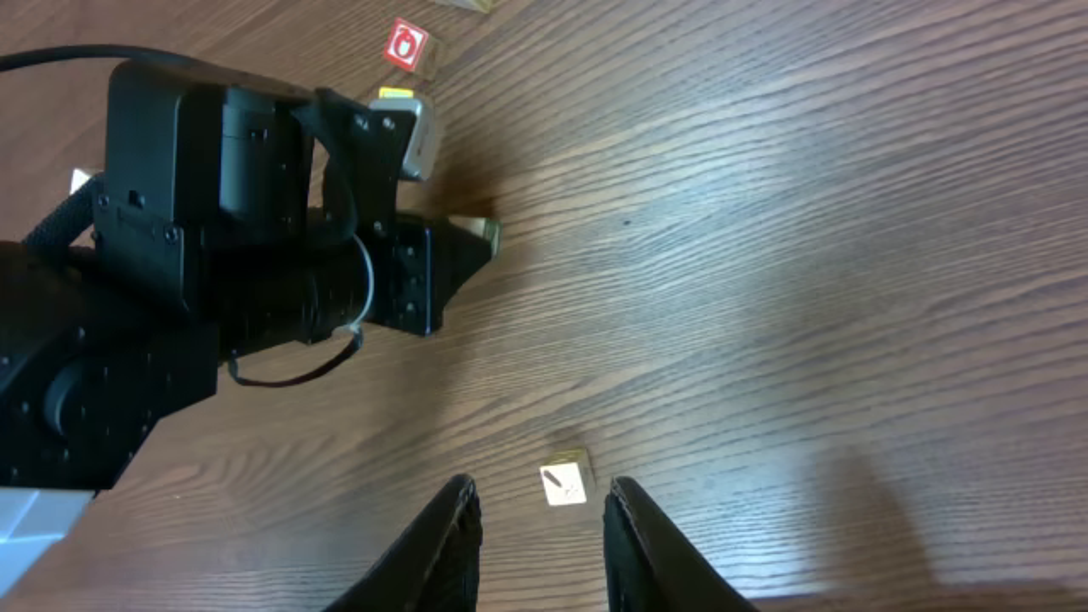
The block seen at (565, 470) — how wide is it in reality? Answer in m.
About 0.036 metres, judging by the image.

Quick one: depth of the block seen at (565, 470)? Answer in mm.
That's 402 millimetres.

